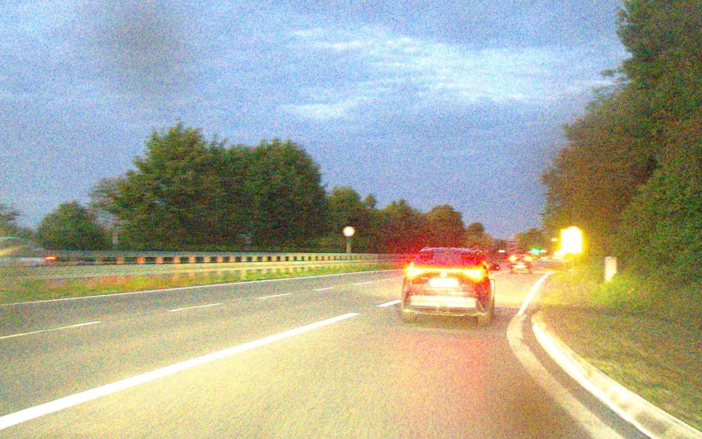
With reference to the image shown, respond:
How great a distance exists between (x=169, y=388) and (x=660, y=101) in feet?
55.4

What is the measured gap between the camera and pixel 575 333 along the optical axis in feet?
46.6

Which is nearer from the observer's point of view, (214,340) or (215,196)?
(214,340)

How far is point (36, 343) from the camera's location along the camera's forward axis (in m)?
11.5

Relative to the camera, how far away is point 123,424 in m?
6.68

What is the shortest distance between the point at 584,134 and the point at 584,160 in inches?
58.3

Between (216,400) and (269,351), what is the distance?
12.2 ft

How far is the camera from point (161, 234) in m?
67.8

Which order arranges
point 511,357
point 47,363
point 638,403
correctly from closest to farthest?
point 638,403, point 47,363, point 511,357

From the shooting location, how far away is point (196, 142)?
2823 inches

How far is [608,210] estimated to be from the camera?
136ft

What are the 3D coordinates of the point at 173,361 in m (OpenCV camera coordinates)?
(-2.24, 1.72, 10.32)

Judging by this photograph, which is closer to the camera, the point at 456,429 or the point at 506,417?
the point at 456,429

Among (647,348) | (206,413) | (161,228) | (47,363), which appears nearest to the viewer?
(206,413)

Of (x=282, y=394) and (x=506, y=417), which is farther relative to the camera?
(x=282, y=394)

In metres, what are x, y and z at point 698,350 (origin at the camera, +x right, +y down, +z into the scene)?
(5.29, 1.91, 12.75)

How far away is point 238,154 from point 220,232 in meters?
7.26

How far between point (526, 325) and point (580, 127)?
29.2 meters

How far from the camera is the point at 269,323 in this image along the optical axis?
51.1ft

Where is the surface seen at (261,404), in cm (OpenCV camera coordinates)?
(-84, 166, 768)

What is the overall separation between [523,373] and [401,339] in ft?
11.9

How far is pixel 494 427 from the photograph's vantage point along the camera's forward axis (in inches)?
283

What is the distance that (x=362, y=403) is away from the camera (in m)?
8.04
